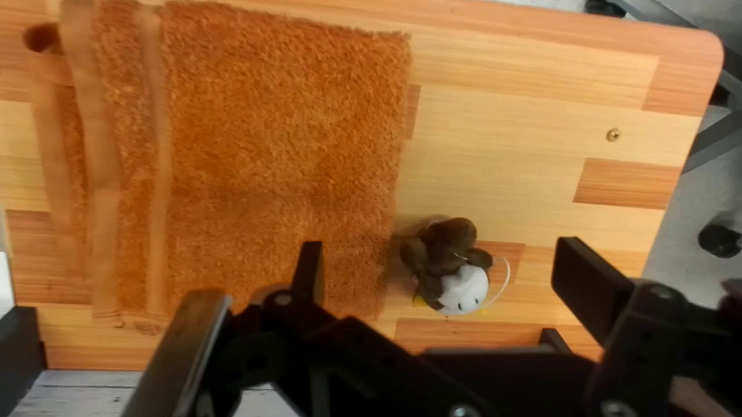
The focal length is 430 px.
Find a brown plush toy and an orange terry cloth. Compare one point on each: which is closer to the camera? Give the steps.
Brown plush toy: pixel (439, 251), depth ≈ 24.4 cm
Orange terry cloth: pixel (243, 103), depth ≈ 21.8 cm
Depths: 21.8 < 24.4
Closer: orange terry cloth
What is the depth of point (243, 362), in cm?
11.1
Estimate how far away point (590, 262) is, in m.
0.138
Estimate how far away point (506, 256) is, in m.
0.274
